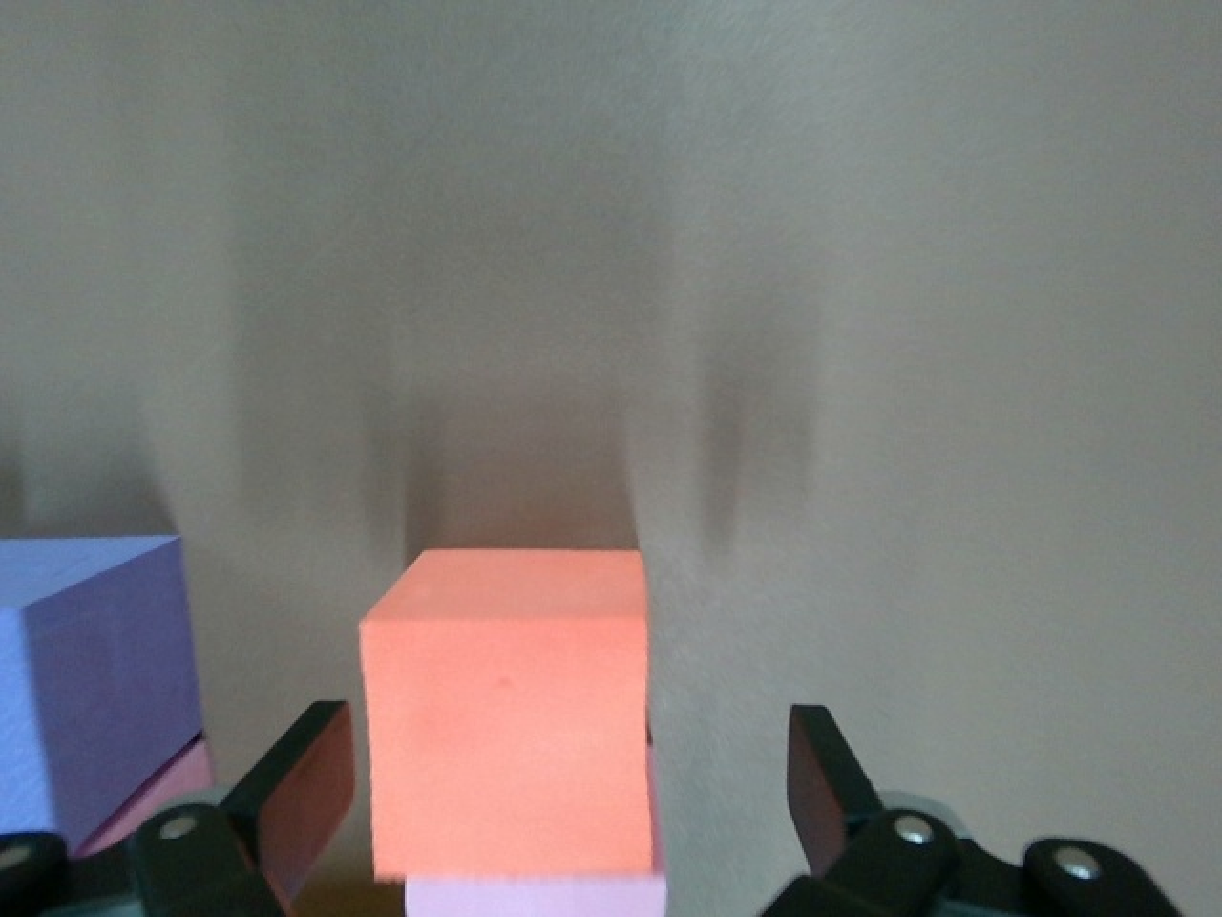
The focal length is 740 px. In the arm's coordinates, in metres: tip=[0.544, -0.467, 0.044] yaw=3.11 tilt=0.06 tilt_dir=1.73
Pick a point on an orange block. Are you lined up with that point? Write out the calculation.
Orange block: pixel (506, 707)
Going straight down, the gripper lands at: (570, 746)
Offset right in the picture ~ -0.011 m
Offset up in the picture ~ 0.020 m
Picture right, in the arm's axes = (cos(yaw), sin(yaw)) = (cos(3.11), sin(3.11)) = (-1.000, 0.032)
Picture up, in the arm's axes = (-sin(yaw), cos(yaw)) = (-0.032, -1.000)
Move = offset right * picture right + offset up * picture up = -0.011 * (-1.000, 0.032) + 0.020 * (-0.032, -1.000) = (0.010, -0.020) m
Goal = tip + move = (0.544, -0.467) + (0.010, -0.020) = (0.554, -0.487) m
Distance to move = sqrt(0.010**2 + (-0.020)**2) = 0.022 m
Lined up (within 0.02 m)? 0.022 >= 0.02, so no
